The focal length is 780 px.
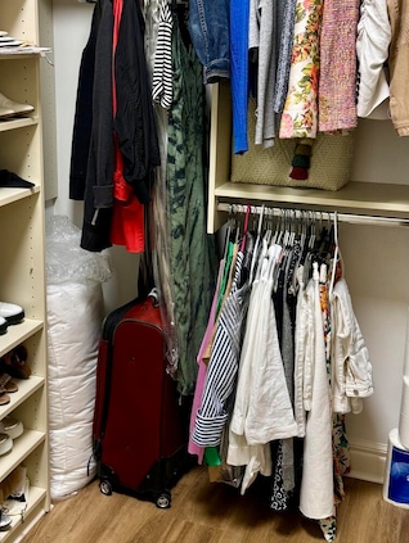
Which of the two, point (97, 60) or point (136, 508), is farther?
point (136, 508)

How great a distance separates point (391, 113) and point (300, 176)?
1.41ft

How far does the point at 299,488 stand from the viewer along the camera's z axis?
2760mm

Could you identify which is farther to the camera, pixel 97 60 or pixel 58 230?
pixel 58 230

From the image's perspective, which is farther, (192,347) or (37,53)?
(192,347)

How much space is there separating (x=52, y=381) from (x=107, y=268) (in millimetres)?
455

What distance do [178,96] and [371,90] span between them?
2.14 ft

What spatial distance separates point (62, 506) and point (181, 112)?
56.4 inches

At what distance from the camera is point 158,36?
93.5 inches

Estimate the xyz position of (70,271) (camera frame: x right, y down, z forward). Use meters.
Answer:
(-0.48, 0.00, 2.75)

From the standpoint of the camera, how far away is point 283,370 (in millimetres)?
2479

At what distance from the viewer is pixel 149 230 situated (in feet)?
8.71

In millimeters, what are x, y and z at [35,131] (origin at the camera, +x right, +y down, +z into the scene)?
(-527, -437, 2395)

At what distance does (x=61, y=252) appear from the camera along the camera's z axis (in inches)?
111

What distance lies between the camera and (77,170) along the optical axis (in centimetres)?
261

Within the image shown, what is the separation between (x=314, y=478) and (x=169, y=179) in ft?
3.52

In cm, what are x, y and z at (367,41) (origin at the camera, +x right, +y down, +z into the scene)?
(43, -61, 205)

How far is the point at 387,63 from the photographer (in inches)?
82.2

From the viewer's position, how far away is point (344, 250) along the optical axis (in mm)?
2788

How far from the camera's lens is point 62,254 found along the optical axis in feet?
9.20

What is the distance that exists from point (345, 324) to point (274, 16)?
97 centimetres
